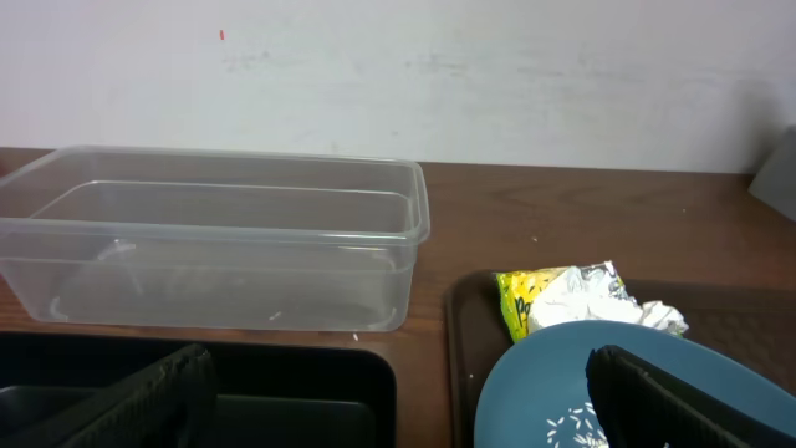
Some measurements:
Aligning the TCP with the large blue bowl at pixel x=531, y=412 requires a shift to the right.
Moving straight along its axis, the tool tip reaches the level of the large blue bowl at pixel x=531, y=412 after 0.10 m.
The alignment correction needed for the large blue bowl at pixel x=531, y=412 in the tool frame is 0.08 m to the right and 0.14 m down.
